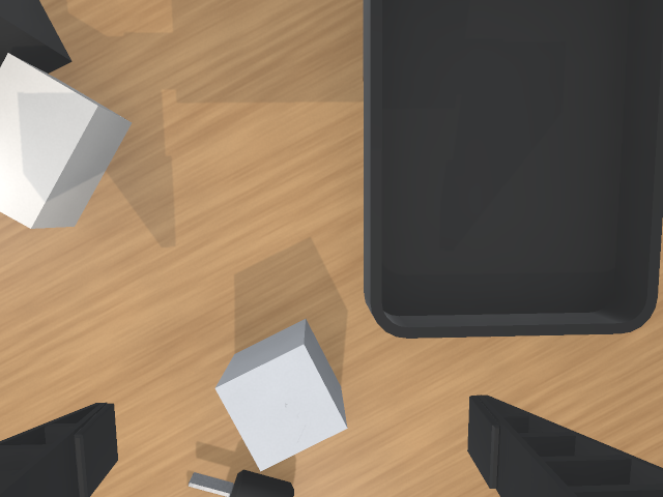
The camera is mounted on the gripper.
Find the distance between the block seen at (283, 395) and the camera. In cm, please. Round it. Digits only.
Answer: 13
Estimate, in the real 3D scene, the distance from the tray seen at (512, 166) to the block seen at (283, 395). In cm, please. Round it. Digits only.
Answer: 12
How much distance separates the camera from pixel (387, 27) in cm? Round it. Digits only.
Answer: 15
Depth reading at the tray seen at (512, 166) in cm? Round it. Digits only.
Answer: 16
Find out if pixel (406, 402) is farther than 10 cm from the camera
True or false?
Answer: true
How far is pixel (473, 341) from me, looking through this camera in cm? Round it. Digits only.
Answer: 17
